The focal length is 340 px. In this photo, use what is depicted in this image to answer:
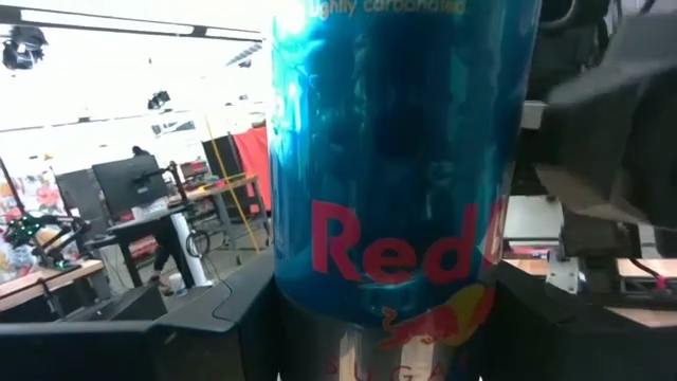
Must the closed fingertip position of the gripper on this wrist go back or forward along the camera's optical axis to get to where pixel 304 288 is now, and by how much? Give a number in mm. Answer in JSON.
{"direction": "back", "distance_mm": 38}

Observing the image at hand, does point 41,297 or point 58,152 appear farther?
point 58,152

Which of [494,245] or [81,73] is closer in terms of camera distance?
[494,245]

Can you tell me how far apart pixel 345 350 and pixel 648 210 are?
0.319 feet

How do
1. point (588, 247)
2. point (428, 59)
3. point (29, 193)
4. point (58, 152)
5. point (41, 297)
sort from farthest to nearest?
point (58, 152), point (29, 193), point (41, 297), point (588, 247), point (428, 59)

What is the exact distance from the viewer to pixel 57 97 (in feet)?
12.20

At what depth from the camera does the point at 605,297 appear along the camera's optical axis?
0.57m

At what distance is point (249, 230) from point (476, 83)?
15.852 ft

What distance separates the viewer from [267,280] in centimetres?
7.5

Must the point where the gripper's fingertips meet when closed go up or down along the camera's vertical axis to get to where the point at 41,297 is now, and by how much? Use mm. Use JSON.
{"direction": "down", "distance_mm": 714}

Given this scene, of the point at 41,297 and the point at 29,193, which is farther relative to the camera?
the point at 29,193

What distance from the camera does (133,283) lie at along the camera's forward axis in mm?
2934

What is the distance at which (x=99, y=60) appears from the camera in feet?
12.77

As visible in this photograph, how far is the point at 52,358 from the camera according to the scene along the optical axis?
0.04 m

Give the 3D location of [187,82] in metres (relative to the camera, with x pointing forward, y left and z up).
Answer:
(4.676, 2.110, 1.533)

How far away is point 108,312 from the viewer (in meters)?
2.06

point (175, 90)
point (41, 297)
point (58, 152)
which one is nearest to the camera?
point (41, 297)

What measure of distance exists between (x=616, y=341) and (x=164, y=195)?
11.642 ft

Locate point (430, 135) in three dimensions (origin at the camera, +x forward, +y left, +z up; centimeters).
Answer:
(6.0, -1.6, 1.0)

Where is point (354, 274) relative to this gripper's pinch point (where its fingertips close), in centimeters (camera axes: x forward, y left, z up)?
(-4.3, 0.8, 0.3)

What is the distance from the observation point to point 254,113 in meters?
5.31

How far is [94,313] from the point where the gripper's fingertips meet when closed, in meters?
2.64

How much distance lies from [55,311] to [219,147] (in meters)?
2.86

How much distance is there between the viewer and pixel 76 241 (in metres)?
2.72

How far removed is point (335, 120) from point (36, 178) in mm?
4580

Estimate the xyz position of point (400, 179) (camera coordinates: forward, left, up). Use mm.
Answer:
(62, -11, 3)

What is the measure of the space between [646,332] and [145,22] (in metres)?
3.11
